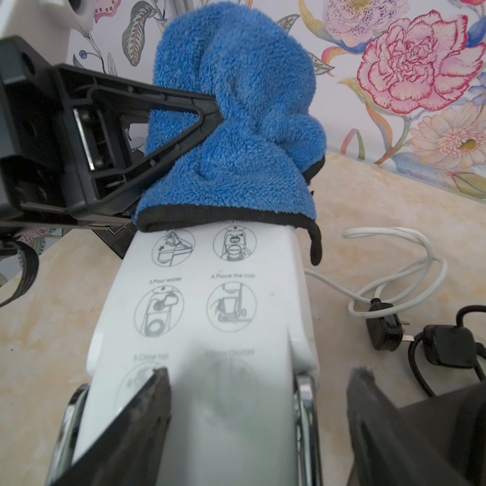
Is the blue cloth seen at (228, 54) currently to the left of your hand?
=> yes
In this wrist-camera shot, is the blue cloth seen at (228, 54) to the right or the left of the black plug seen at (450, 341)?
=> left
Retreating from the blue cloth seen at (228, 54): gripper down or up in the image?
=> down
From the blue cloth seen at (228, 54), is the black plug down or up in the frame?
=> down
